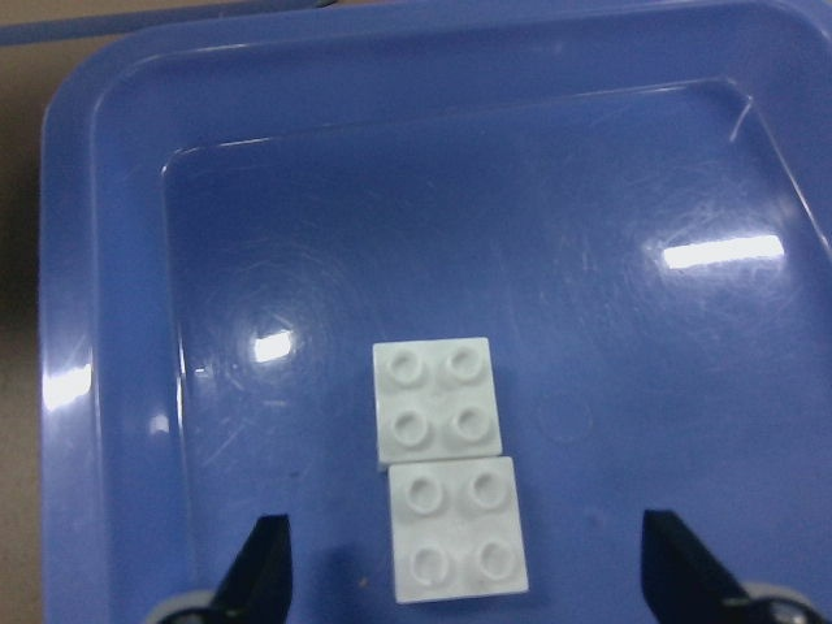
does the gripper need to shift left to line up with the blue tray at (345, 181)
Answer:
Yes.
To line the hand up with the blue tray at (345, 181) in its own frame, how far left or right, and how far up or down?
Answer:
Left by 3.7 centimetres, up by 9.6 centimetres.
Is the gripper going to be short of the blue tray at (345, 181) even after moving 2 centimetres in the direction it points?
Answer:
Yes.
